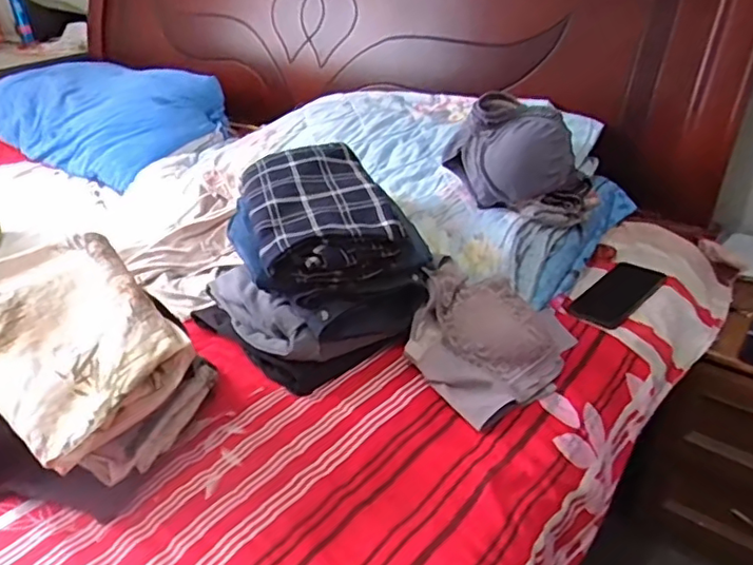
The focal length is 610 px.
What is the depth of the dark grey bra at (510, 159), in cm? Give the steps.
Edges: (442, 154), (598, 201)
Physical size ≈ 23.7 cm
Size in the image = √((598 - 442)² + (201 - 154)²) = 163 px
Depth = focal length × physical size / size in the image = 610 × 23.7 / 163 = 88.7 cm
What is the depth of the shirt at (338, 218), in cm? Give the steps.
Edges: (244, 230), (415, 230)
Physical size ≈ 23.1 cm
Size in the image = 415 - 244 = 171 px
Depth = focal length × physical size / size in the image = 610 × 23.1 / 171 = 82.4 cm
